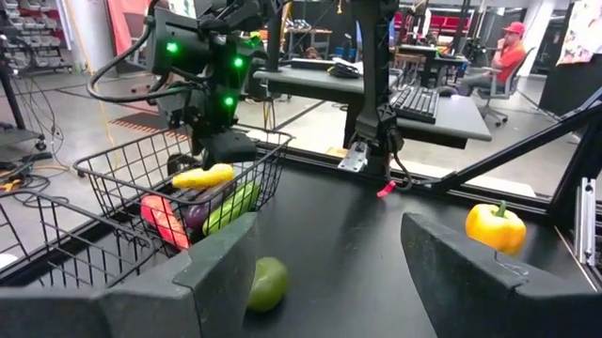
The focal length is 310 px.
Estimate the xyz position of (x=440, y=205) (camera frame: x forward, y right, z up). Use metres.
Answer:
(0.620, 0.280, -0.068)

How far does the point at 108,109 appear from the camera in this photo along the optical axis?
398.1 centimetres

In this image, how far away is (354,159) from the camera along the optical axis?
72.2 centimetres

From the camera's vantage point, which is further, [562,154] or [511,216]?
[562,154]

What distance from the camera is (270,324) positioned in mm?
351

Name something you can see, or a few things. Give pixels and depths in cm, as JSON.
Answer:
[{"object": "green avocado", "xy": [268, 284], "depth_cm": 35.5}]

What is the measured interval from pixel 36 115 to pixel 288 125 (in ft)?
9.122

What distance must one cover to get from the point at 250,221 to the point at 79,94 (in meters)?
5.596

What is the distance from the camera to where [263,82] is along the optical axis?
3.725 ft

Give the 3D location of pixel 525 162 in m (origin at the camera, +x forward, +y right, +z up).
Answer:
(2.895, 2.127, 0.087)

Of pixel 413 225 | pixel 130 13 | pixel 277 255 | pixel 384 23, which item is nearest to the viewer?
pixel 413 225

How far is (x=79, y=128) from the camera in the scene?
130.70 inches

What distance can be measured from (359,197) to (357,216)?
0.070 metres

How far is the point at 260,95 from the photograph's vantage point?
1.178 m

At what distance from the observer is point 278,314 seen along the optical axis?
364 mm

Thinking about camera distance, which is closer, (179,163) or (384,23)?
(384,23)

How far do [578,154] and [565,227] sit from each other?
0.141 metres

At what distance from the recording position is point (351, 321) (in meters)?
0.362
